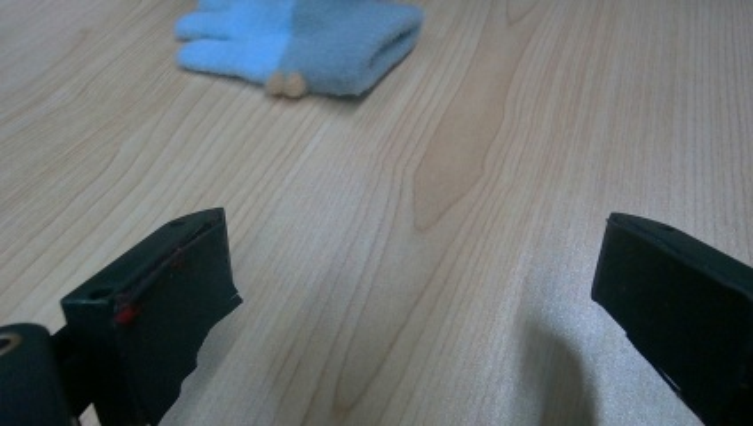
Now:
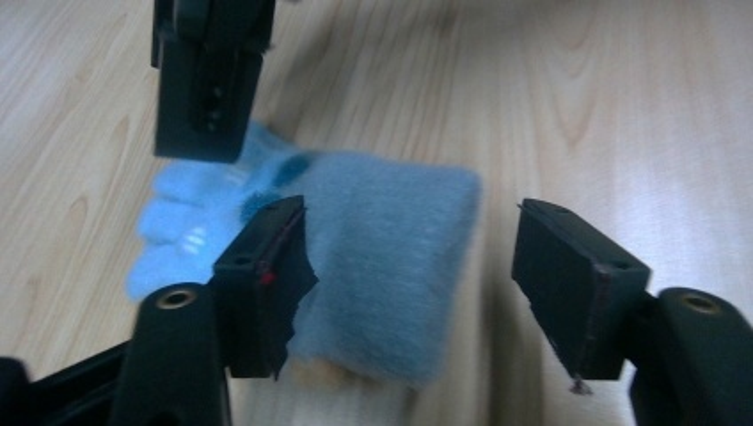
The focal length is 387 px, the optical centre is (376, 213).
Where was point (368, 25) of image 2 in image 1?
out of view
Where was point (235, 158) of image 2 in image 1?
moved
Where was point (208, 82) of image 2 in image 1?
moved
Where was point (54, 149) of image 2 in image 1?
out of view
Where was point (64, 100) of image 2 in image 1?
out of view
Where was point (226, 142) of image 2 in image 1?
moved
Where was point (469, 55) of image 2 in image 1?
out of view
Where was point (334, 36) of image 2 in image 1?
out of view
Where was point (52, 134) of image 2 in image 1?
out of view
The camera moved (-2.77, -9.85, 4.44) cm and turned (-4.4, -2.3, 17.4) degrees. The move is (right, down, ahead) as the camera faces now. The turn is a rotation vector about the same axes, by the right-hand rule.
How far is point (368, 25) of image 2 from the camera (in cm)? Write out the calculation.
In image 1: out of view, so can't triangulate
Estimated depth ≈ 19.2 cm
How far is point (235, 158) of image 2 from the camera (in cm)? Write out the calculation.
In image 1: it moved, so can't triangulate
Estimated depth ≈ 11.5 cm
